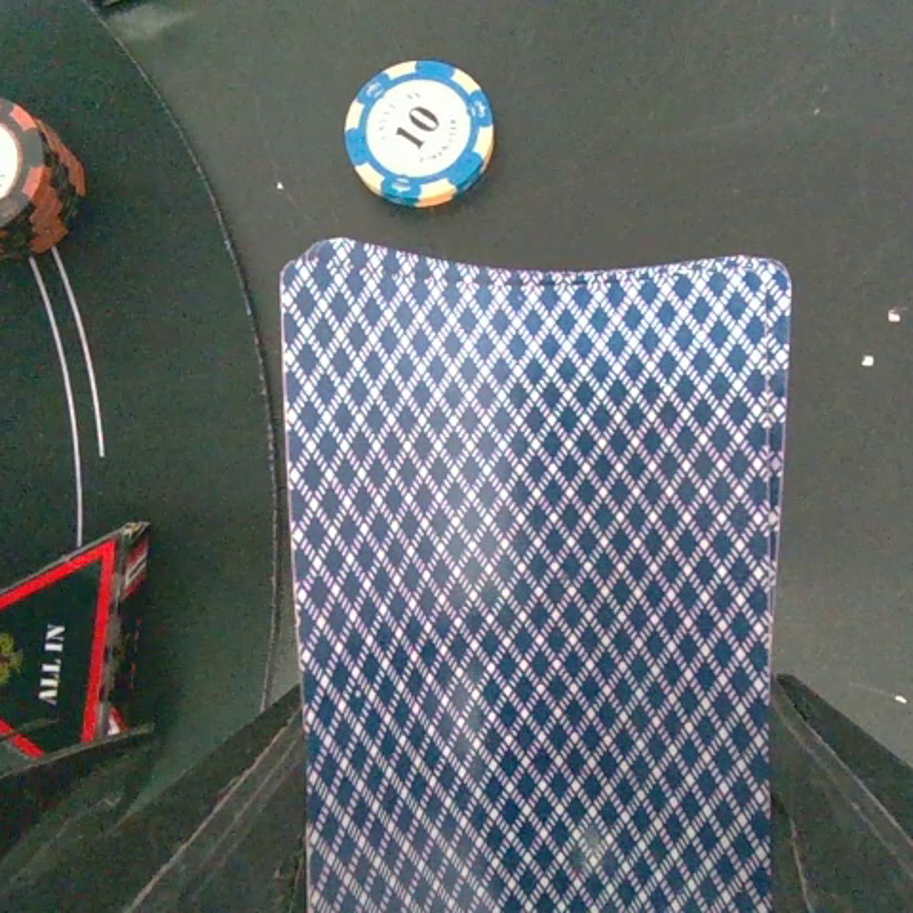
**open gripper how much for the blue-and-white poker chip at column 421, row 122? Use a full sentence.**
The blue-and-white poker chip at column 421, row 122 has a width of 1.6 in.

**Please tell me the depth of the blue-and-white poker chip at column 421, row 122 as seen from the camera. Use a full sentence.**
Seen from the camera, the blue-and-white poker chip at column 421, row 122 lies at a depth of 7.7 in.

